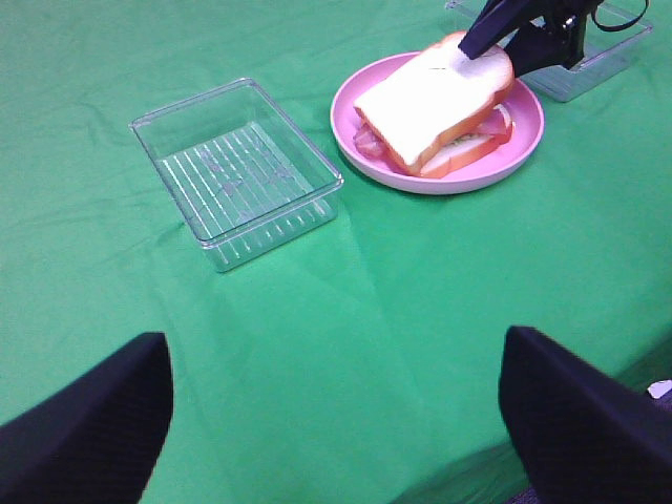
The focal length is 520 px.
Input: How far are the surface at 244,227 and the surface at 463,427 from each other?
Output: about 21.7 cm
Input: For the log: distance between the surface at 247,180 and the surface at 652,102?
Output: about 44.0 cm
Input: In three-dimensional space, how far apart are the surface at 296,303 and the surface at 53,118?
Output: about 39.1 cm
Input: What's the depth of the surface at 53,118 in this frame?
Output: about 60.0 cm
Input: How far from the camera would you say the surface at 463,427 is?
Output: about 35.2 cm
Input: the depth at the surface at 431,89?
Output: about 49.1 cm
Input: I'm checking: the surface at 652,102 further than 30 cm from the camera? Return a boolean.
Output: true
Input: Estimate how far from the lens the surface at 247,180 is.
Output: about 51.6 cm
